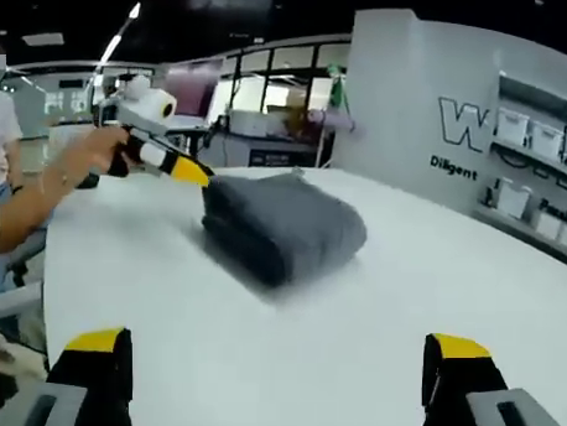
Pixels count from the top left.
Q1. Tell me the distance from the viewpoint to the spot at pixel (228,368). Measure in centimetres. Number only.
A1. 16.3

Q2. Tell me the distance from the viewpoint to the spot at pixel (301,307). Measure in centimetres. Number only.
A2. 24.8

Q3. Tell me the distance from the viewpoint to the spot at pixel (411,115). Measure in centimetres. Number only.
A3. 235.2

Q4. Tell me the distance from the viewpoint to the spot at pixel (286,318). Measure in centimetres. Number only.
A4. 22.9

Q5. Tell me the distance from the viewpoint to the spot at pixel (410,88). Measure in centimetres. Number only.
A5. 228.4

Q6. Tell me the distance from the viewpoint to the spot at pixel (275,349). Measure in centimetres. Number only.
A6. 19.0

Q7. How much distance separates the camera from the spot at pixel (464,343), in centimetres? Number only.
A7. 7.8

